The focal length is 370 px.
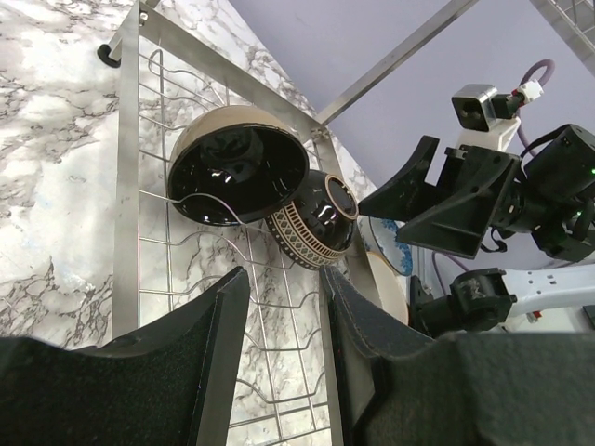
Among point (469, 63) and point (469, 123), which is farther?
point (469, 63)

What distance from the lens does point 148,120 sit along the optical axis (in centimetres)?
36.9

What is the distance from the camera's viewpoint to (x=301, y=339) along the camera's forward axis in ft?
1.29

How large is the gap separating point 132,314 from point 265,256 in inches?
8.79

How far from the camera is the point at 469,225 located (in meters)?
0.34

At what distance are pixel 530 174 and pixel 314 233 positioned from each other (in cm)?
24.2

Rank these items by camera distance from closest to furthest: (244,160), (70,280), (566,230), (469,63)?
1. (70,280)
2. (244,160)
3. (566,230)
4. (469,63)

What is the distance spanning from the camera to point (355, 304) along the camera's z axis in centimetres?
9.9

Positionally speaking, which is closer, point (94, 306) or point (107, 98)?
point (94, 306)

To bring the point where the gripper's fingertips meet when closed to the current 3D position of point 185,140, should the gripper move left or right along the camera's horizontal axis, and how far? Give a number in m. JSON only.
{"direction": "left", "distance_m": 0.076}

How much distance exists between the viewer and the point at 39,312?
0.22 metres

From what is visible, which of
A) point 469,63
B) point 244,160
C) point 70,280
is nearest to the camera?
point 70,280

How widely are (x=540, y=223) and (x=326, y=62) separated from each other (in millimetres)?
497

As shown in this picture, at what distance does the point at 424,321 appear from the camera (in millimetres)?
616

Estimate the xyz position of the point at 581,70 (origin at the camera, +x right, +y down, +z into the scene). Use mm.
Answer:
(485, -273, 624)

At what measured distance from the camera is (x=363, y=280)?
440mm

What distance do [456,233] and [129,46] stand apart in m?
0.33

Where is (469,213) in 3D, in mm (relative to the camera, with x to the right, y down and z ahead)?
(154, -14, 333)

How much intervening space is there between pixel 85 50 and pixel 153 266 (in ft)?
0.74

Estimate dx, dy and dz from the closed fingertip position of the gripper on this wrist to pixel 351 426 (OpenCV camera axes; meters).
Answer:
(0.017, 0.019, -0.081)

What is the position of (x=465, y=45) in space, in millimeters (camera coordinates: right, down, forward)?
(296, -328, 650)

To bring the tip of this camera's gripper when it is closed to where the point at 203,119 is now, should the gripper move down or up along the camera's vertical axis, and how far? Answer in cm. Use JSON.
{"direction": "up", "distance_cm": 9.9}

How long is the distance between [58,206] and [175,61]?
272mm

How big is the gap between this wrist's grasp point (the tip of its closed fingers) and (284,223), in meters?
0.19

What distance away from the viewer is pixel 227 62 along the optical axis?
39.3 centimetres

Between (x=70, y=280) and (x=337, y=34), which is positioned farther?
(x=337, y=34)

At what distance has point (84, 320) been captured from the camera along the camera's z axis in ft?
0.79
